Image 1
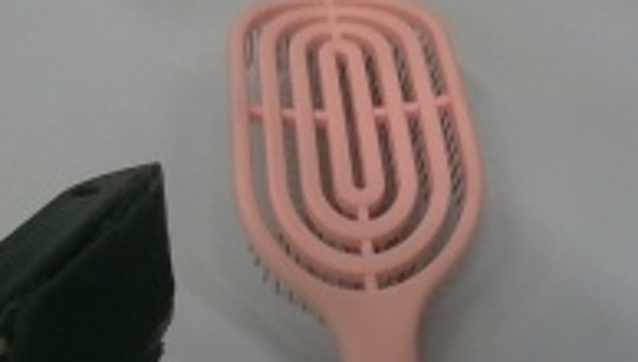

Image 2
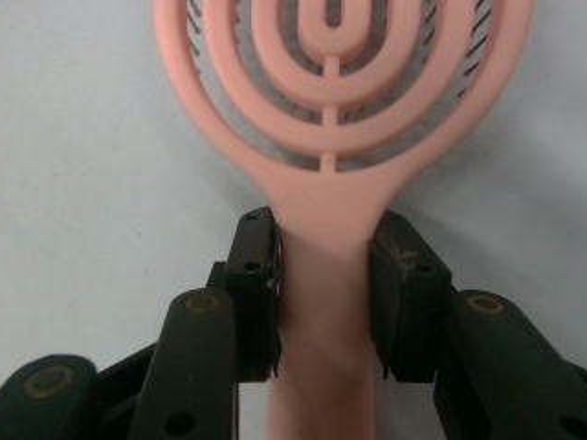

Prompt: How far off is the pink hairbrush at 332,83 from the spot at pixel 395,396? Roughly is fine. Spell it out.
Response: eight centimetres

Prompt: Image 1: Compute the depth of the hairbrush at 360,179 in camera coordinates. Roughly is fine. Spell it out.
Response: twenty-one centimetres

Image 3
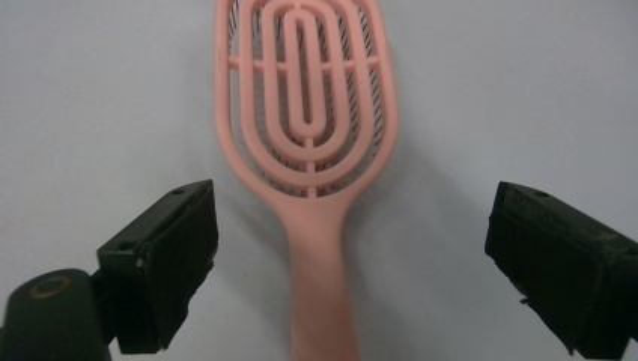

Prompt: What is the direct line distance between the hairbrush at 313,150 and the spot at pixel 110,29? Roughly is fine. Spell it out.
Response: thirteen centimetres

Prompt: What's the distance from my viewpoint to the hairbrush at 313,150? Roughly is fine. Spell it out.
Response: thirteen centimetres

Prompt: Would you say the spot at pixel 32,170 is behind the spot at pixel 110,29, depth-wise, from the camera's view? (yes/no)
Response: no

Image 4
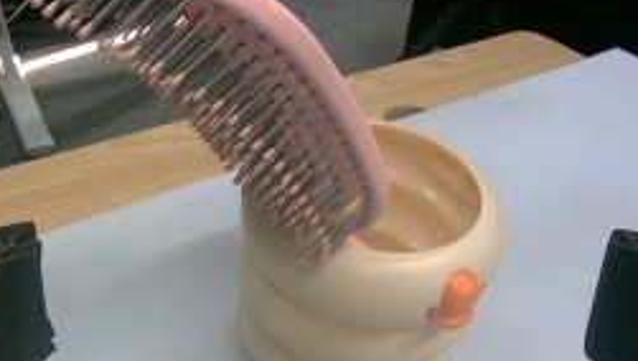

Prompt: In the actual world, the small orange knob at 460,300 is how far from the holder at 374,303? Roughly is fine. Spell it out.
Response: three centimetres

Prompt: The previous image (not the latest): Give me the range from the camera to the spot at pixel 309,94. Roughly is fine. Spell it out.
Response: thirteen centimetres

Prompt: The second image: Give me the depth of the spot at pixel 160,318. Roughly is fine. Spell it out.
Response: eleven centimetres

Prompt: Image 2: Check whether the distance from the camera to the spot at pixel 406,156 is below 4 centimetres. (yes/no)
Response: no

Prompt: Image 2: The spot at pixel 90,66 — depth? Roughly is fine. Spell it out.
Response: twelve centimetres

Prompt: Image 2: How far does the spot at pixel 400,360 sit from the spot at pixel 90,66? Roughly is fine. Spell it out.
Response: twelve centimetres

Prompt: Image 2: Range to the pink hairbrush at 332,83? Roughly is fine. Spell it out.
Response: seven centimetres

